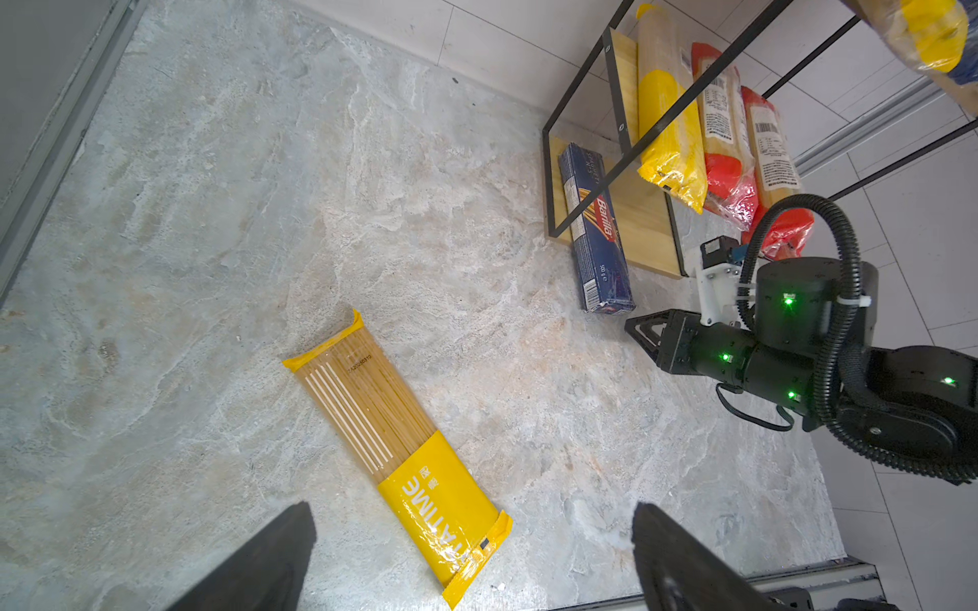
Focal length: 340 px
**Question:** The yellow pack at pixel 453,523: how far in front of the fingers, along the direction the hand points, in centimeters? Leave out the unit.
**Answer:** 15.2

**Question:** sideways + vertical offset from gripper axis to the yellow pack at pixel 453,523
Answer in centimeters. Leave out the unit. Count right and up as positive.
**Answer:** (-2.2, -23.0)

